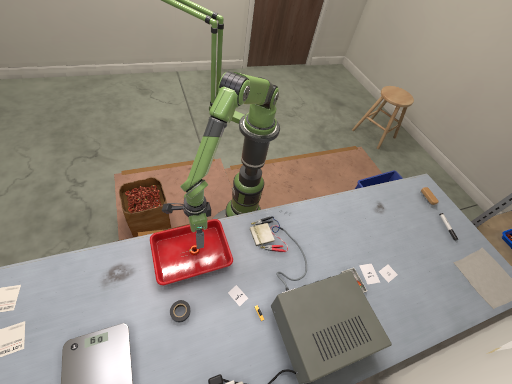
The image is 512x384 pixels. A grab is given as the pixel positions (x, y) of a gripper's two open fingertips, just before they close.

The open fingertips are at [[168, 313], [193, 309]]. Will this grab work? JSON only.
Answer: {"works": true}

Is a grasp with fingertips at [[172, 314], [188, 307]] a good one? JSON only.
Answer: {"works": false, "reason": "too_narrow"}

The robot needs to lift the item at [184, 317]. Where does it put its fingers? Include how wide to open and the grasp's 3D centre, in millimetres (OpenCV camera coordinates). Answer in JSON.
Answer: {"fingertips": [[166, 316], [193, 305]], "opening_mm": 87, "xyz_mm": [-239, 377, 870]}

